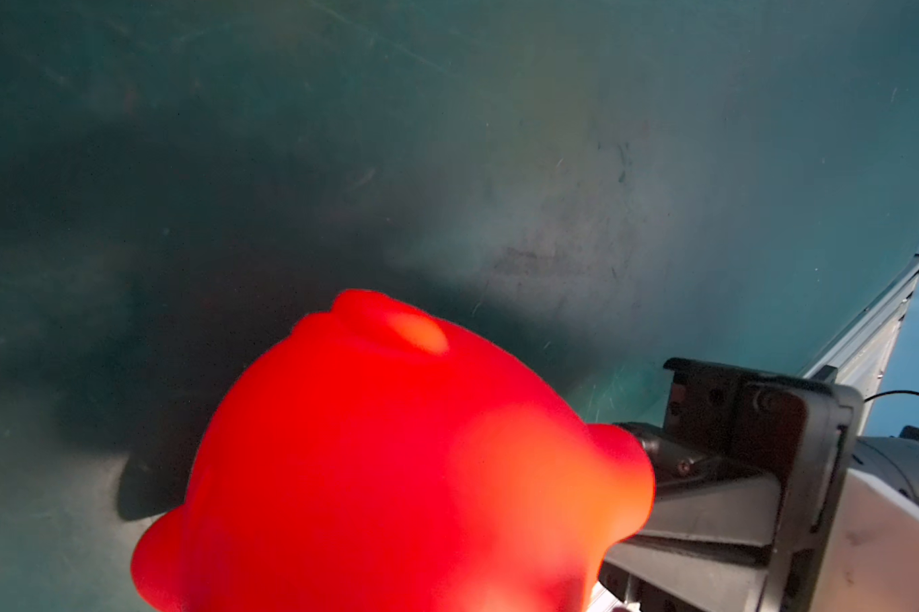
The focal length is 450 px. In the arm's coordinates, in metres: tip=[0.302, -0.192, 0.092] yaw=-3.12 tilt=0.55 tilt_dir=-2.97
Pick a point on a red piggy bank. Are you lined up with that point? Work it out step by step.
Red piggy bank: pixel (375, 555)
Where the gripper would land: (398, 600)
Gap right in the image ≈ -0.006 m
Gap up in the image ≈ 0.015 m
Image right, in the arm's axes = (cos(yaw), sin(yaw)) = (cos(-3.12), sin(-3.12)) = (-1.000, -0.022)
Image up, in the arm's axes = (-sin(yaw), cos(yaw)) = (0.022, -1.000)
Move = gap right × image right + gap up × image up = -0.006 × (-1.000, -0.022) + 0.015 × (0.022, -1.000) = (0.006, -0.015) m
Goal = tip + move = (0.302, -0.192) + (0.006, -0.015) = (0.308, -0.207) m
Length of the move = √(0.006² + (-0.015)²) = 0.016 m
Lined up (within 0.02 m)? 0.016 < 0.02, so yes
